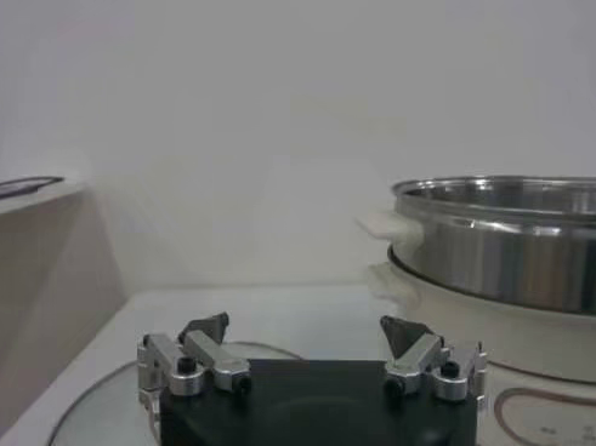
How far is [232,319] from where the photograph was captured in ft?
2.041

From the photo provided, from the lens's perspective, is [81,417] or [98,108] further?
[98,108]

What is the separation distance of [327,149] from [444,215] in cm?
41.2

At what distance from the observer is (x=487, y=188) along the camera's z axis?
0.520m

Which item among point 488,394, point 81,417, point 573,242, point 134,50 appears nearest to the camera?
point 573,242

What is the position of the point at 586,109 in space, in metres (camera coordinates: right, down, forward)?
(0.509, -0.200, 0.706)

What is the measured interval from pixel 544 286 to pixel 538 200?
265mm

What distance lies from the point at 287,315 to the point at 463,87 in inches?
19.54

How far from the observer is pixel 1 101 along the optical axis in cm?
68.8

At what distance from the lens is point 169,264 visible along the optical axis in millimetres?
753

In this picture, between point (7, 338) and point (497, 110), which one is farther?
point (7, 338)

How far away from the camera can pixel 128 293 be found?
76.2 centimetres

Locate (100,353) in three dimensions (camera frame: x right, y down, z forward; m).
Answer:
(-0.274, 0.180, 0.544)

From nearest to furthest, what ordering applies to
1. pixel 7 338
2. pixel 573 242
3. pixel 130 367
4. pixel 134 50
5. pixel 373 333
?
1. pixel 573 242
2. pixel 130 367
3. pixel 373 333
4. pixel 134 50
5. pixel 7 338

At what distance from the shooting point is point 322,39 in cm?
68.3

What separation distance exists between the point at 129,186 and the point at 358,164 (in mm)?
419

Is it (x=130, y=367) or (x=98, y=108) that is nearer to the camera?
(x=130, y=367)

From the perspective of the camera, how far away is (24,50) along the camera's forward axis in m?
0.674

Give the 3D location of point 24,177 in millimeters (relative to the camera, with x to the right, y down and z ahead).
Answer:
(-493, -82, 707)

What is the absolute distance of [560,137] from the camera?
71.6cm

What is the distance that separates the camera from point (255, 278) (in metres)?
0.758

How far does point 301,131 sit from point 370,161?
13.6 centimetres

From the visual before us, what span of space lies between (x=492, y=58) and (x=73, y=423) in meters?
0.808
